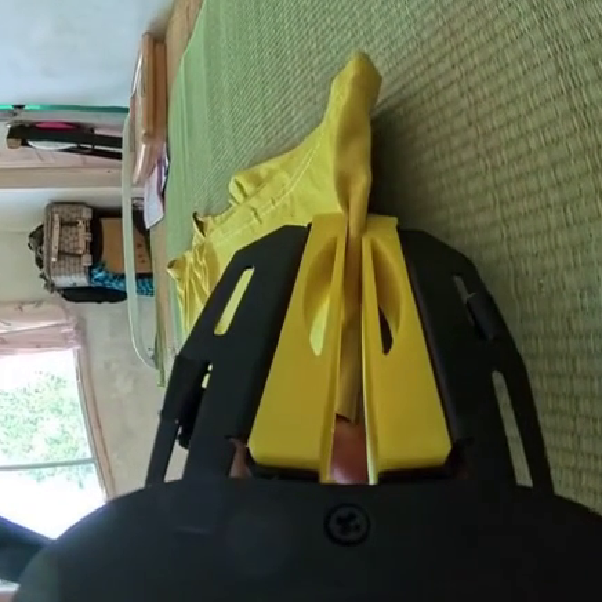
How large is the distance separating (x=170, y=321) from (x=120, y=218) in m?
2.050

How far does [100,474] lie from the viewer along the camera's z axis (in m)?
3.401

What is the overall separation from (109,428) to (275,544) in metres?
4.026

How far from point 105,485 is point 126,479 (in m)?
0.220

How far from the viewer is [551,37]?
0.371ft

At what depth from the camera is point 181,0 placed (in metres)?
0.792

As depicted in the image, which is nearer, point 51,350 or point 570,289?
point 570,289

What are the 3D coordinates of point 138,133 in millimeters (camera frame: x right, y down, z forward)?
(-537, -513, 1122)

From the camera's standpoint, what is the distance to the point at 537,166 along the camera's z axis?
136 mm

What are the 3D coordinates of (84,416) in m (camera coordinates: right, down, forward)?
(-2.025, 1.133, 3.358)

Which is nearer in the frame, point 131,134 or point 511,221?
point 511,221

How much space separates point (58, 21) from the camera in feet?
2.784

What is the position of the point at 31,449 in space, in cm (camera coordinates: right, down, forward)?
(-256.5, 149.5, 316.1)

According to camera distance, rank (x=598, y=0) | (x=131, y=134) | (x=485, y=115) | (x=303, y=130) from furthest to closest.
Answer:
(x=131, y=134), (x=303, y=130), (x=485, y=115), (x=598, y=0)

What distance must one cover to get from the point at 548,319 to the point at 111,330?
3747 mm

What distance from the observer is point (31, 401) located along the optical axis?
3158 millimetres

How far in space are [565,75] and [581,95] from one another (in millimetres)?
12

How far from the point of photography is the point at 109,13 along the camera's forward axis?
34.40 inches

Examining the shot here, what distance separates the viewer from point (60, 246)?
249.7cm

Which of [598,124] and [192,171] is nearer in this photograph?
[598,124]

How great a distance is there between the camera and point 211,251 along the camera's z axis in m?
0.605

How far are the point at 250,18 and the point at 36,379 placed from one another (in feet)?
12.491

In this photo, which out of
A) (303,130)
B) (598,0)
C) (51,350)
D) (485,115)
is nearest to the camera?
(598,0)
